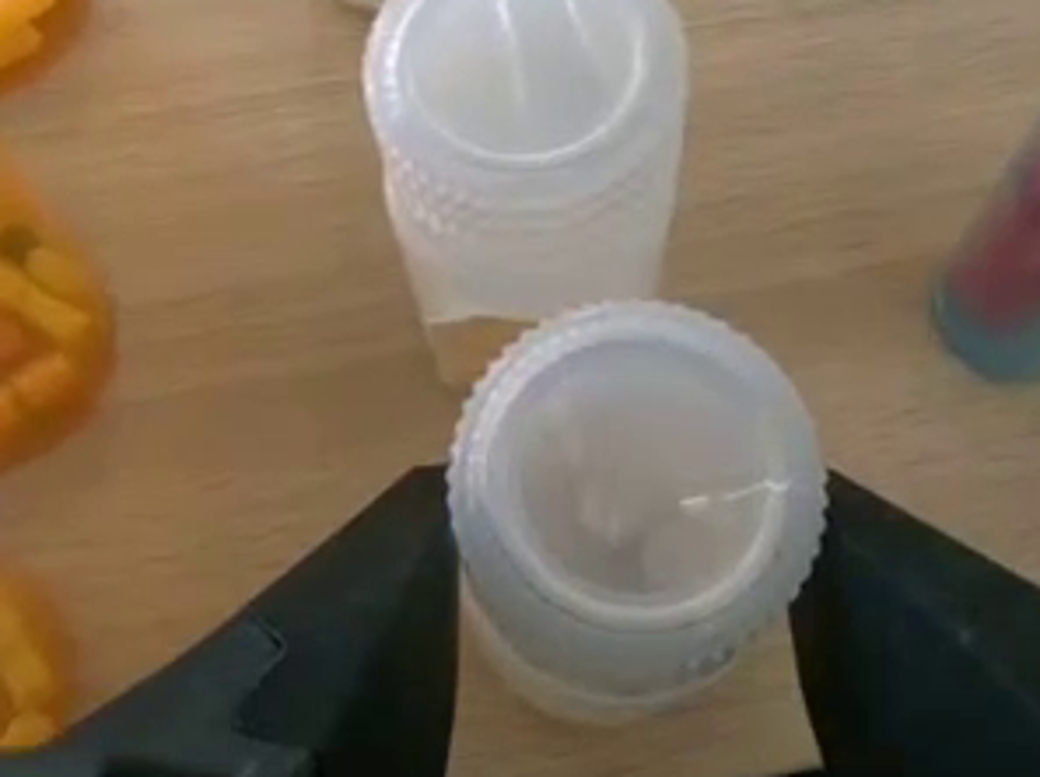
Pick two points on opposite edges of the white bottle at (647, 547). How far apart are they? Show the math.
True span ≈ 3.3 cm
Opposite edges: (589, 310), (685, 698)
Apparent span = √((685 - 589)² + (698 - 310)²) = 400 px
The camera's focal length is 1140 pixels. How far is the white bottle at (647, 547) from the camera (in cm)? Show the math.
Distance from the camera = focal length × true span / apparent span = 1140 × 3.3 / 400 = 9.4 cm
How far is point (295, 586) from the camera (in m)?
0.080
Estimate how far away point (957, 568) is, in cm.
8.3
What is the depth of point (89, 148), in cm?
17.8
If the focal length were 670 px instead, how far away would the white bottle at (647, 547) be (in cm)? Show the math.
Distance from the camera = focal length × true span / apparent span = 670 × 3.3 / 400 = 5.5 cm
